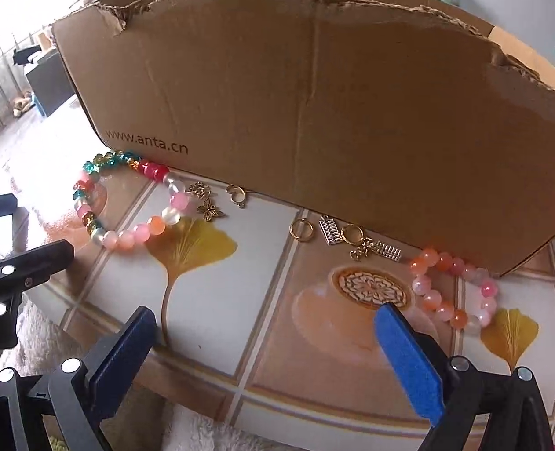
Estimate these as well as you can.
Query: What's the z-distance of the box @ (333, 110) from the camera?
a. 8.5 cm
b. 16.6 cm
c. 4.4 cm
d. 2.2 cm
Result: a. 8.5 cm
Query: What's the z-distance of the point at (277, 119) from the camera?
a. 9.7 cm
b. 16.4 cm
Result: a. 9.7 cm
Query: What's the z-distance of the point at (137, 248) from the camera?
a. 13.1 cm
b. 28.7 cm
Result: a. 13.1 cm
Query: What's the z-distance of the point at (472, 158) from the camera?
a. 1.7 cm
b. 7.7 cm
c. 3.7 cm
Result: b. 7.7 cm
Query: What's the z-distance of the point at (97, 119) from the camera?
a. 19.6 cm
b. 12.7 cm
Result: b. 12.7 cm
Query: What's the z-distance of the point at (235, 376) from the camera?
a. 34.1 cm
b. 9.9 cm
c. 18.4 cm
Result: b. 9.9 cm
